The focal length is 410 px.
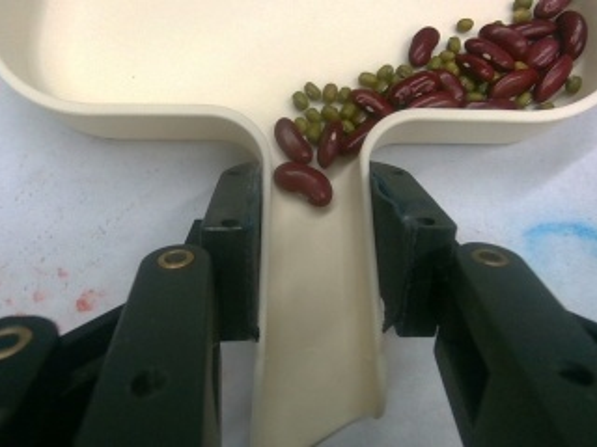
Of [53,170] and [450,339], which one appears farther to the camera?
[53,170]

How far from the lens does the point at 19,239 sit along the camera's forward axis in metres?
0.107

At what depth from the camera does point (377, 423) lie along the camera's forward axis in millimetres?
92

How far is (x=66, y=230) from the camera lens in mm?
108

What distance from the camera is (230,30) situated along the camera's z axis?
12.2 centimetres

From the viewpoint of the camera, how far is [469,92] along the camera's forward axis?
4.36 inches

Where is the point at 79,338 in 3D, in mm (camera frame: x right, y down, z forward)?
(-33, 17, 60)

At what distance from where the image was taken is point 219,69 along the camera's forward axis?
0.117 metres

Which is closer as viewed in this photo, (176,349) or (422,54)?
(176,349)

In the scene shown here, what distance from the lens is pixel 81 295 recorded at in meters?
0.104

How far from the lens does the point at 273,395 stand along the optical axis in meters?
0.090

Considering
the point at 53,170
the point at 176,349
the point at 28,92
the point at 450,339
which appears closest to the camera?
the point at 176,349

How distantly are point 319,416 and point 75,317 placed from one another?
2.60 inches

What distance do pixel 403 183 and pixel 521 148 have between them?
2.25 inches

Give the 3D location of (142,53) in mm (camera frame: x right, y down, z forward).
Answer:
(-46, -50, 117)

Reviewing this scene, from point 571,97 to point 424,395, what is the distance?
89 millimetres

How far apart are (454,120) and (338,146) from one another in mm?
28

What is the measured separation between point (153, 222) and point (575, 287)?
115mm

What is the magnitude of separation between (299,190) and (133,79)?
0.196ft

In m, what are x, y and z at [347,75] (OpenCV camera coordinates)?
(0.014, -0.043, 0.117)

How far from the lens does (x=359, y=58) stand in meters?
0.119

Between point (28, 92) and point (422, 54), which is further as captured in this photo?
point (422, 54)

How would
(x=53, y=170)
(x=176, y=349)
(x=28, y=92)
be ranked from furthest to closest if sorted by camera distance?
1. (x=53, y=170)
2. (x=28, y=92)
3. (x=176, y=349)
